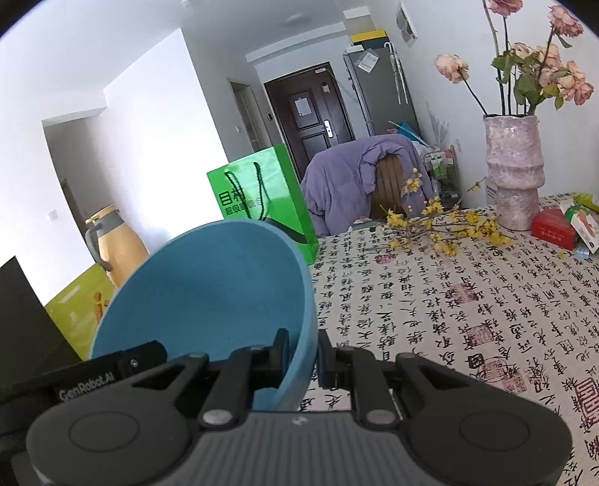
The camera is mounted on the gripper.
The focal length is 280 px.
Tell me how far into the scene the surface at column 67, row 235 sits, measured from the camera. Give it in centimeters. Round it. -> Roughly 209 cm from the viewpoint.
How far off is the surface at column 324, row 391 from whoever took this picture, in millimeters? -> Around 325 mm.
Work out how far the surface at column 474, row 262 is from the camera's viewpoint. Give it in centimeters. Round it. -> Roughly 44 cm.
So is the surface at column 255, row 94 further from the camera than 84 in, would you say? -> Yes.
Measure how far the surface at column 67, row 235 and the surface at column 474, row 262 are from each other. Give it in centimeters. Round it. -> Looks like 319 cm.
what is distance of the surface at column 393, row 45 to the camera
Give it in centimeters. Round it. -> About 215 cm.
